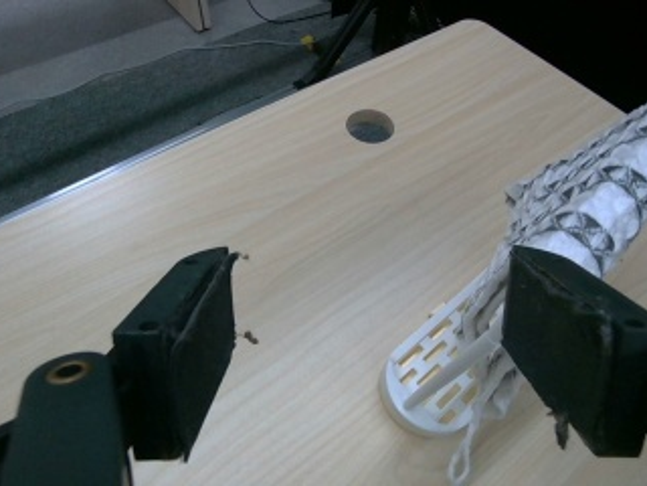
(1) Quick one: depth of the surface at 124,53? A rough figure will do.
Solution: about 1.47 meters
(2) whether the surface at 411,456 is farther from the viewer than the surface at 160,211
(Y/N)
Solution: N
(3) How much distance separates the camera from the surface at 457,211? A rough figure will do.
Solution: about 0.39 meters
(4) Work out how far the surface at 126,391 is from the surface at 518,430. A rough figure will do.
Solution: about 0.30 meters
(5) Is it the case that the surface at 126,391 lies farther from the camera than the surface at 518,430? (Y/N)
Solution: N
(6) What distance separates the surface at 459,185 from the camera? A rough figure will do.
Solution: about 0.41 meters
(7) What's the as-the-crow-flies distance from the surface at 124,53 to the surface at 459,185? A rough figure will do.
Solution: about 1.44 meters
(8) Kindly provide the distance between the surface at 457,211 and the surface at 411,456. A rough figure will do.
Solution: about 0.21 meters
